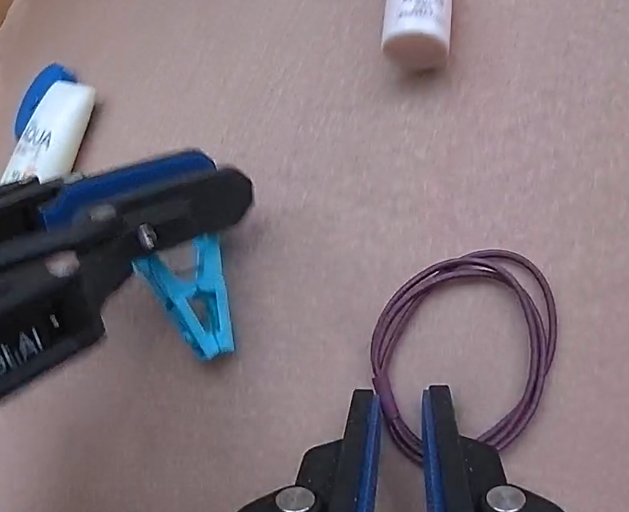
The depth at the spot at pixel <114, 133> is 214 millimetres.
Seen from the camera, of the spot at pixel <530, 150> and the spot at pixel <111, 400> the further one is the spot at pixel <111, 400>.
As for the spot at pixel <390, 316> and the spot at pixel <263, 132>, the farther away is the spot at pixel <263, 132>.
The spot at pixel <390, 316> lies at a distance from the spot at pixel <111, 400> of about 119 millimetres.
The image puts the spot at pixel <249, 1> at a depth of 193 millimetres.
